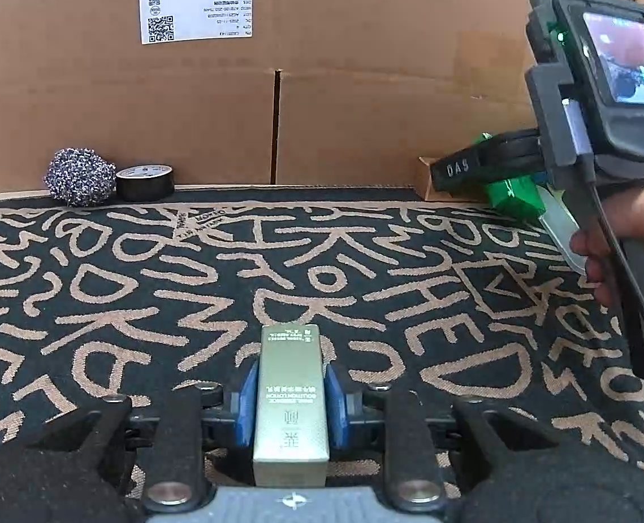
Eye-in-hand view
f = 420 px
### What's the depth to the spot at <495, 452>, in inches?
2.7in

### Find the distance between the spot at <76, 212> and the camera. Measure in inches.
9.8in

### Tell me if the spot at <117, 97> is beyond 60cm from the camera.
No

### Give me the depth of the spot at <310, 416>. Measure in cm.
10.9cm

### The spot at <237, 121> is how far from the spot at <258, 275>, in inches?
5.2in

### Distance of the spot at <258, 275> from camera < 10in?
Yes

